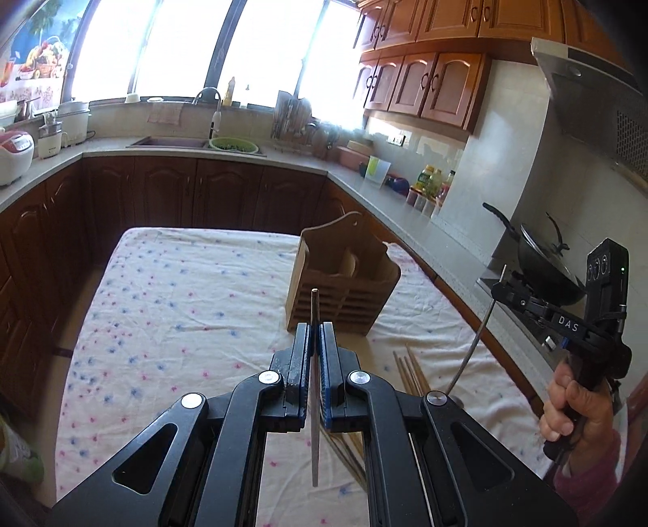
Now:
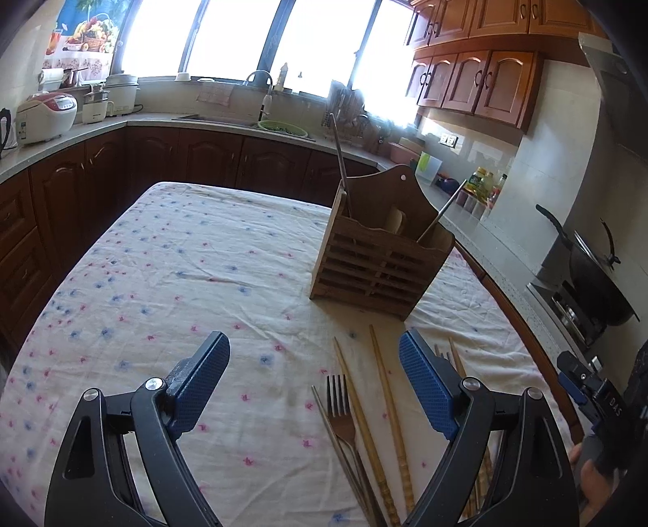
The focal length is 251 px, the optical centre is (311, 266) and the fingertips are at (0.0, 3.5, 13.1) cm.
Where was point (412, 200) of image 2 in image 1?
[363, 240]
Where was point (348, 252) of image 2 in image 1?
[315, 294]
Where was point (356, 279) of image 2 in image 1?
[323, 312]
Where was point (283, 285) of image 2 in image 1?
[264, 322]
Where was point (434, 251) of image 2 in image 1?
[384, 283]
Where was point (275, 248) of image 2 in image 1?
[250, 288]
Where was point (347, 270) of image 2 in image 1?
[315, 307]
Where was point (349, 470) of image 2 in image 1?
[342, 456]
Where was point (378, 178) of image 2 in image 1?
[332, 227]
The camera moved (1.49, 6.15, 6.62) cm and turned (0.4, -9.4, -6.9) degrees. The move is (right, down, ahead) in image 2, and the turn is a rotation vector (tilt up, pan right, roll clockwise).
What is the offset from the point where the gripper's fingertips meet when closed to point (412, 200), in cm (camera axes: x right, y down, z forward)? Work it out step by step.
Match in image 1: (363, 240)
Lens distortion: too large to triangulate
Depth ≈ 29.7 cm
Right of the camera ≈ 12.9 cm
Down from the camera ≈ -8.4 cm
Offset = (right, down, depth) − fingertips = (12.9, -8.4, 29.7) − (0.0, 3.5, 13.1) = (12.9, -11.9, 16.6) cm
If I closed now, would that point be between the fingertips? no
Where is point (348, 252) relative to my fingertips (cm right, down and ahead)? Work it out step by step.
Match in image 1: (315, 294)
Lens distortion: small
Without the rotation = (315, 294) rotated by (-0.4, 9.4, 6.9) degrees = (353, 299)
Parallax in y = 299 − 252 = 47 px
Pixels from centre = 299 − 266 = 33 px
Depth = (focal length × move down − pixels from centre × move ahead) ÷ parallax = (251 × 6.15 − 33 × 6.62) ÷ 47 = (1543.65 − 218.46) ÷ 47 = 1325.19 ÷ 47 = 28.2 cm
Right of the camera = (x − centre x) × depth ÷ focal length = (348 − 311) × 28.2 ÷ 251 = 4.2 cm
Down from the camera = (y − centre y) × depth ÷ focal length = (252 − 266) × 28.2 ÷ 251 = -1.6 cm
Offset = (right, down, depth) − fingertips = (4.2, -1.6, 28.2) − (0.0, 3.5, 13.1) = (4.2, -5.1, 15.1) cm
If I closed now, would that point be between the fingertips? no
